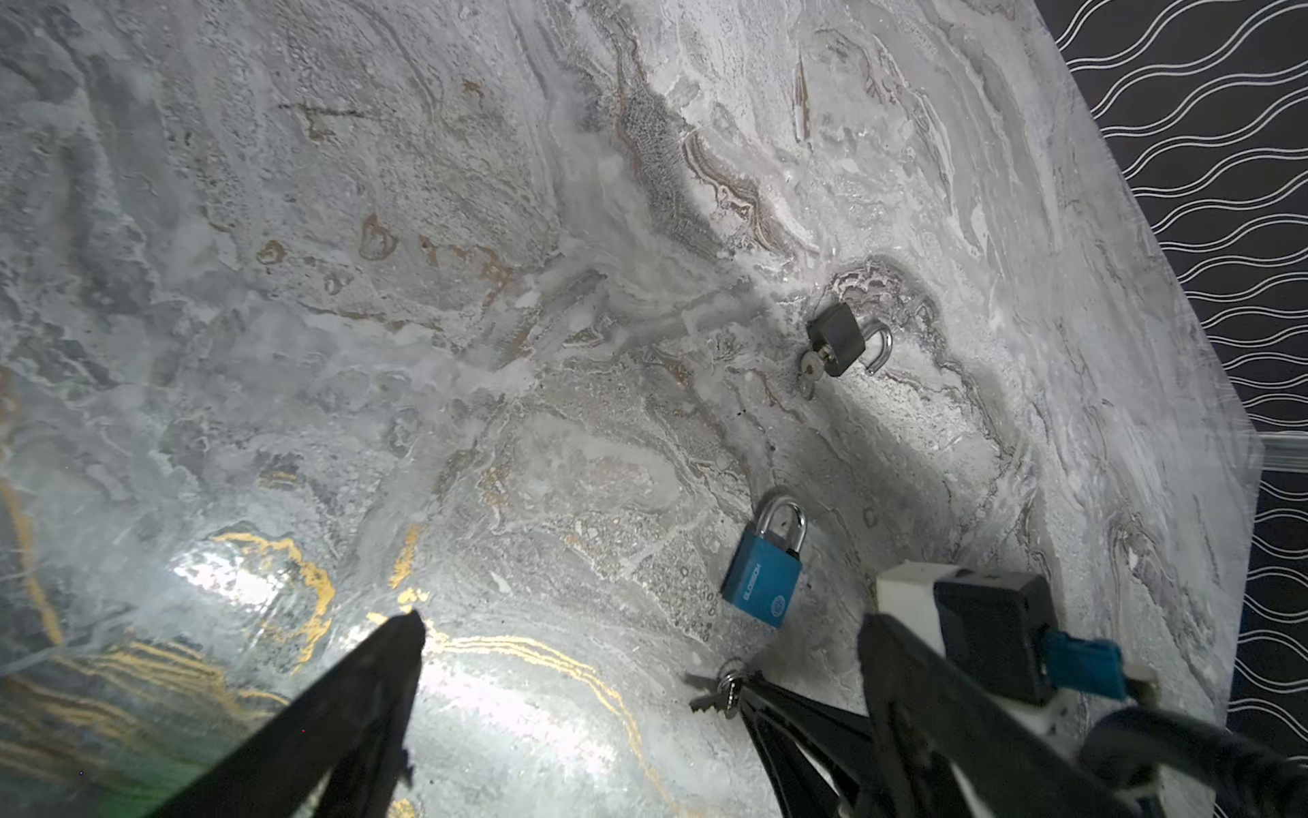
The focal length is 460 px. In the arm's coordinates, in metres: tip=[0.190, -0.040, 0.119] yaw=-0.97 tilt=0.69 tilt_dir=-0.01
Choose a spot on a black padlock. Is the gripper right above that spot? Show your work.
Black padlock: at (838, 343)
Where the gripper would land: (524, 529)
Gap right in the picture ≈ 0.177 m
Gap up in the picture ≈ 0.085 m
Picture right, in the arm's axes = (cos(yaw), sin(yaw)) = (cos(-0.97), sin(-0.97)) = (0.565, -0.825)
Picture up, in the arm's axes = (-sin(yaw), cos(yaw)) = (0.825, 0.565)
Move = gap right × picture right + gap up × picture up = 0.177 × (0.565, -0.825) + 0.085 × (0.825, 0.565) = (0.170, -0.098) m
Target = tip + move = (0.190, -0.040) + (0.170, -0.098) = (0.360, -0.138) m
Length of the move = √(0.170² + (-0.098)²) = 0.196 m
Lined up (within 0.02 m)? 0.196 ≥ 0.02, so no
